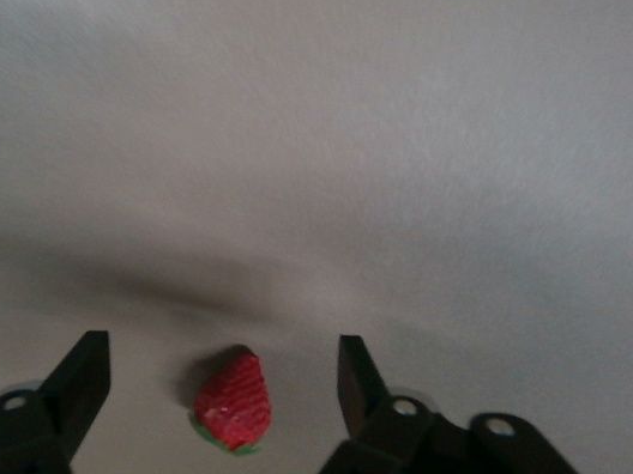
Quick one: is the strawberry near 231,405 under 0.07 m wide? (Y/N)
Y.
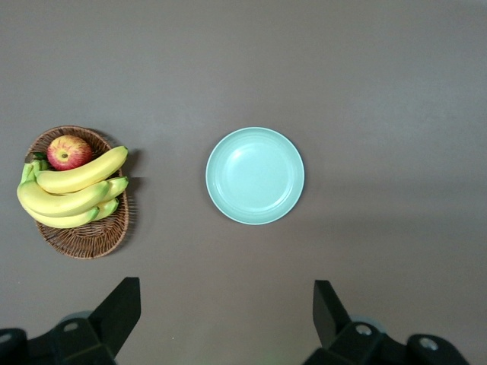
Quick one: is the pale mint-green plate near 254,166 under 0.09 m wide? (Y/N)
N.
